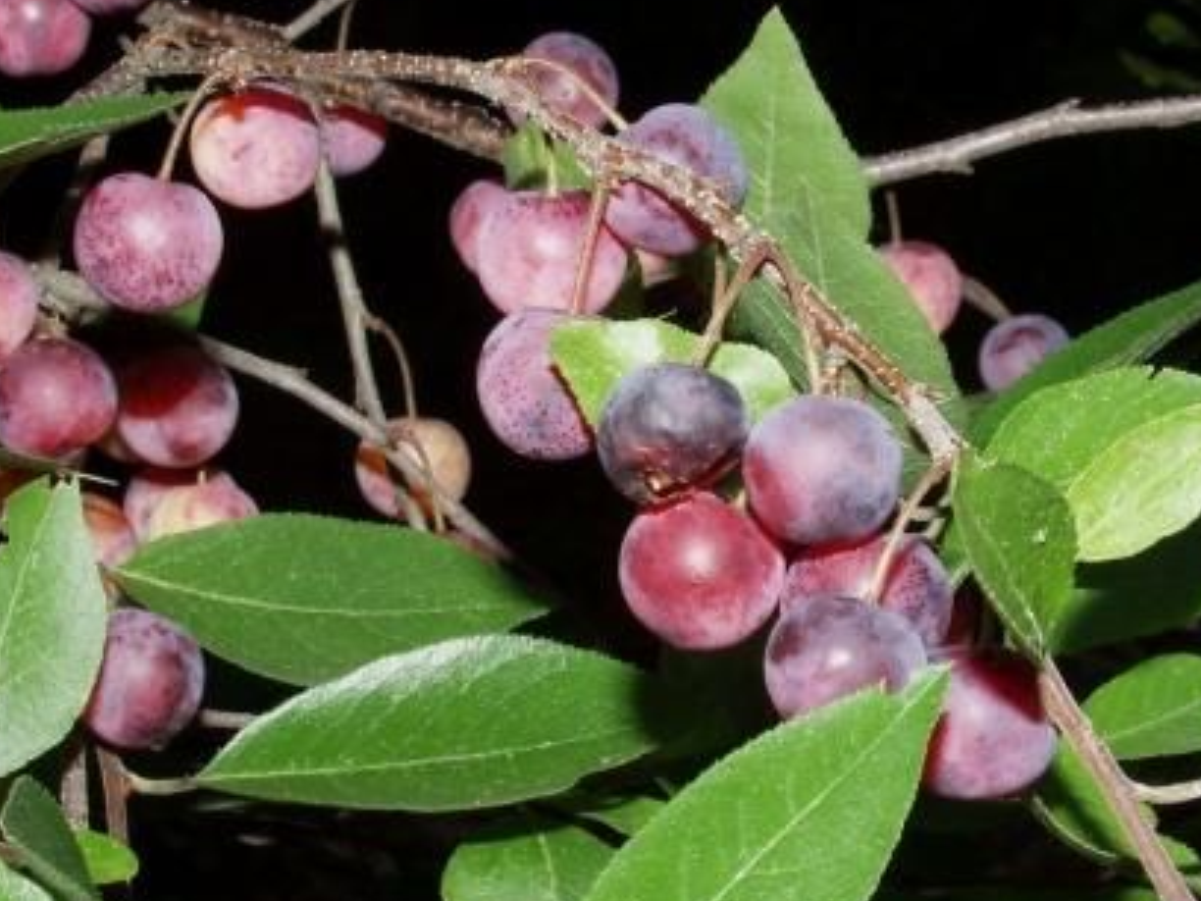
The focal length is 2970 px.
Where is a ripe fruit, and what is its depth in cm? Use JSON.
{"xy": [699, 572], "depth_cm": 28.3}
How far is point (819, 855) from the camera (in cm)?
25.9
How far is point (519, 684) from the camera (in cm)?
34.6
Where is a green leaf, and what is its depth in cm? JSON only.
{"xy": [445, 731], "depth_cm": 34.2}
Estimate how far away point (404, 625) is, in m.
0.37
